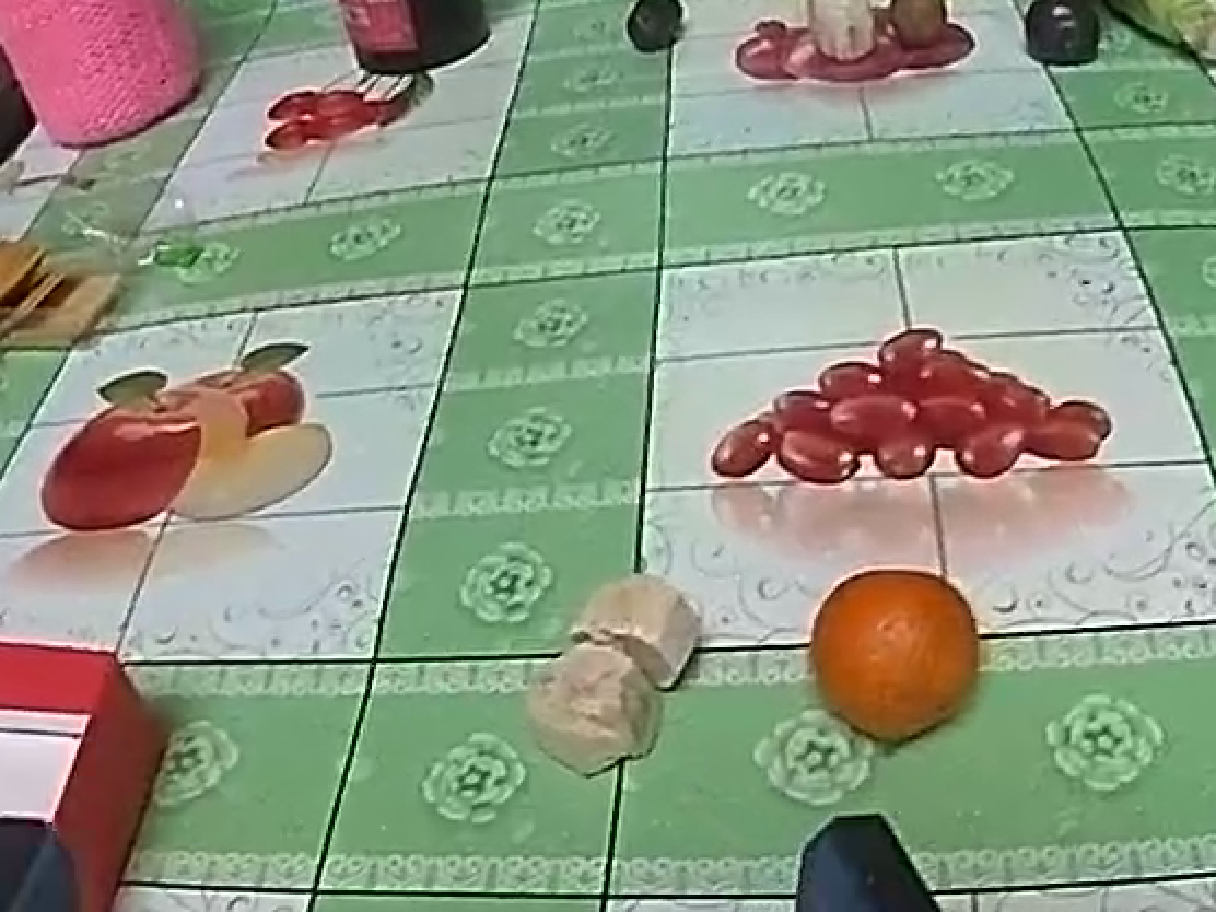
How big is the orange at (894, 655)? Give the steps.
Real span ≈ 3.2 cm
Opposite edges: (894, 569), (894, 740)
Span in the image = 740 − 569 = 171 px
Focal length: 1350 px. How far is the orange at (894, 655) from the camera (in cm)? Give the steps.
Distance from the camera = focal length × real span ÷ span in the image = 1350 × 3.2 ÷ 171 = 25.3 cm
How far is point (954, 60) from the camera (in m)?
0.431
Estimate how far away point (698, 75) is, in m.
0.465
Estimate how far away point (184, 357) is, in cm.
41.1
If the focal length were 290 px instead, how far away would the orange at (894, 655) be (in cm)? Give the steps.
Distance from the camera = focal length × real span ÷ span in the image = 290 × 3.2 ÷ 171 = 5.4 cm
